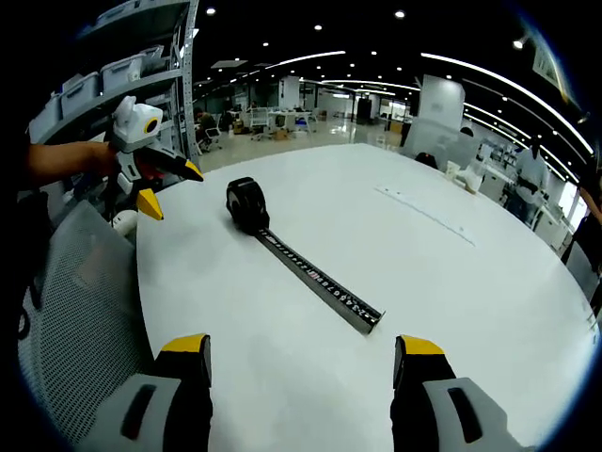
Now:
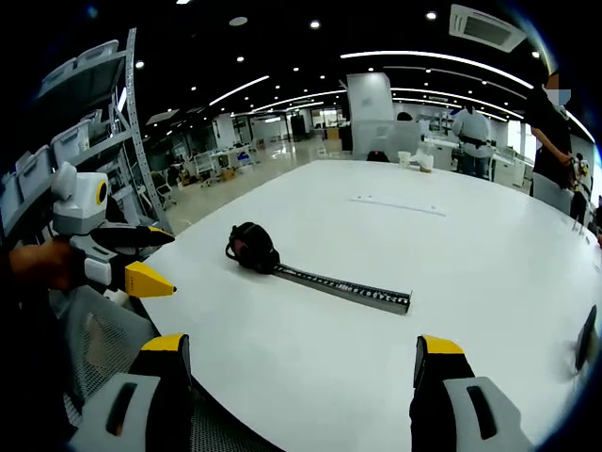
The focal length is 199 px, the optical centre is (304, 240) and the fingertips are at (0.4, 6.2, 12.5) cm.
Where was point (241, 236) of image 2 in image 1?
[235, 189]
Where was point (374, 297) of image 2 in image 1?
[341, 299]
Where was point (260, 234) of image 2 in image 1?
[254, 192]
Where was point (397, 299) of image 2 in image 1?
[364, 314]
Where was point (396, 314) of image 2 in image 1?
[357, 331]
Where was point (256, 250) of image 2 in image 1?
[246, 206]
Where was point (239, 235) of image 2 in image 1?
[234, 188]
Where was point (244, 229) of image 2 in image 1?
[240, 182]
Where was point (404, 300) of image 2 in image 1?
[372, 318]
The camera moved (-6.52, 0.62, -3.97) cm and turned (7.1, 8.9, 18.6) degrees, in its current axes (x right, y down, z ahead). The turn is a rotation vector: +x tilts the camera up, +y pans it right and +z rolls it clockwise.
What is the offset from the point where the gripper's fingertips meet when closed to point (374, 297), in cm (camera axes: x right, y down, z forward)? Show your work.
In image 1: (341, 299)
Lens distortion: too large to triangulate
Depth: about 26.2 cm
Right of the camera: about 10.0 cm
Down from the camera: about 8.0 cm
From the fingertips = (right, down, depth) - fingertips = (10.0, 8.0, 26.2) - (0.4, 6.2, 12.5) = (9.6, 1.8, 13.7) cm
Between the fingers? no
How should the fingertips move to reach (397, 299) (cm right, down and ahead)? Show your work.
In image 1: (364, 314)
Lens distortion: too large to triangulate
Depth: about 24.6 cm
Right of the camera: about 12.9 cm
Down from the camera: about 8.2 cm
From the fingertips = (right, down, depth) - fingertips = (12.9, 8.2, 24.6) - (0.4, 6.2, 12.5) = (12.5, 2.0, 12.1) cm
Between the fingers? no
